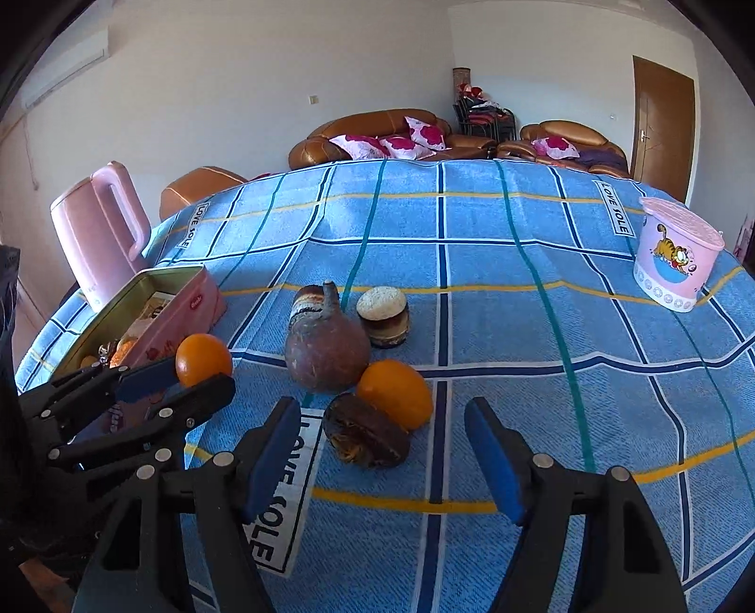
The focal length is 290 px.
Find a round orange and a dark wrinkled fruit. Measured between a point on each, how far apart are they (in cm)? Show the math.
Round orange: pixel (391, 386), depth ≈ 13.0 cm
Dark wrinkled fruit: pixel (363, 435), depth ≈ 11.3 cm
Offset in the image plane ≈ 2.1 cm
Depth offset = 13.0 − 11.3 = 1.7 cm
Total distance = √(offset in the image plane² + depth offset²) = √(2.1² + 1.7²) = 2.7 cm
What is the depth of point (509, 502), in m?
0.06
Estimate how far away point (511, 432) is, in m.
0.08
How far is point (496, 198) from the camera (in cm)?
29.5
